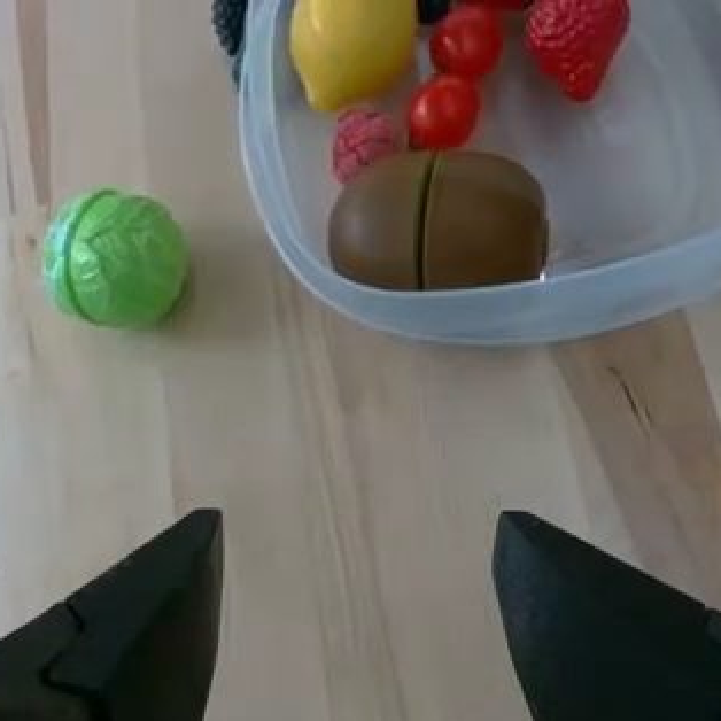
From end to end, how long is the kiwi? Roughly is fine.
About 6 centimetres
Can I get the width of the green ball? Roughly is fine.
About 5 centimetres
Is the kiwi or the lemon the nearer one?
The kiwi
